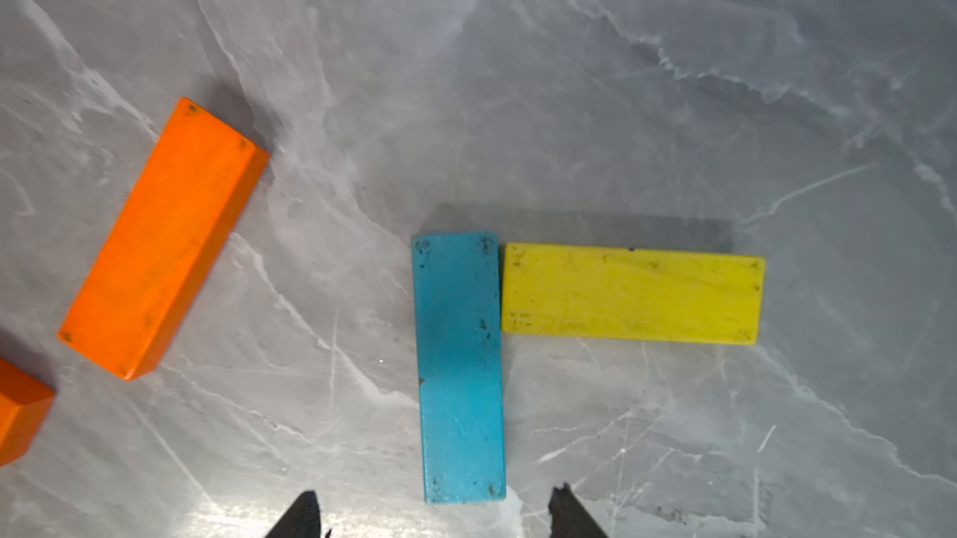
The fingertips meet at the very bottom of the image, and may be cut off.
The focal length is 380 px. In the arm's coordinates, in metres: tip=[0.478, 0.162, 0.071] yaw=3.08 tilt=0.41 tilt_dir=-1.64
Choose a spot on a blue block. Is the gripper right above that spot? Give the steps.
Blue block: pixel (460, 369)
Going straight down, the gripper lands at: (439, 443)
Error right in the picture ≈ 0.008 m
Error up in the picture ≈ 0.025 m
Picture right, in the arm's axes = (cos(yaw), sin(yaw)) = (cos(3.08), sin(3.08)) = (-0.998, 0.062)
Picture up, in the arm's axes = (-sin(yaw), cos(yaw)) = (-0.062, -0.998)
Move = error right × picture right + error up × picture up = 0.008 × (-0.998, 0.062) + 0.025 × (-0.062, -0.998) = (-0.010, -0.024) m
Target = tip + move = (0.478, 0.162) + (-0.010, -0.024) = (0.468, 0.138) m
Distance to move = √((-0.010)² + (-0.024)²) = 0.026 m
Lined up (within 0.02 m)? 0.026 ≥ 0.02, so no
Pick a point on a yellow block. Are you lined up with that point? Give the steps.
Yellow block: pixel (632, 293)
Going straight down, the gripper lands at: (439, 443)
Error right in the picture ≈ 0.066 m
Error up in the picture ≈ 0.050 m
Picture right, in the arm's axes = (cos(yaw), sin(yaw)) = (cos(3.08), sin(3.08)) = (-0.998, 0.062)
Picture up, in the arm's axes = (-sin(yaw), cos(yaw)) = (-0.062, -0.998)
Move = error right × picture right + error up × picture up = 0.066 × (-0.998, 0.062) + 0.050 × (-0.062, -0.998) = (-0.069, -0.046) m
Target = tip + move = (0.478, 0.162) + (-0.069, -0.046) = (0.409, 0.116) m
Distance to move = √((-0.069)² + (-0.046)²) = 0.083 m
Lined up (within 0.02 m)? 0.083 ≥ 0.02, so no
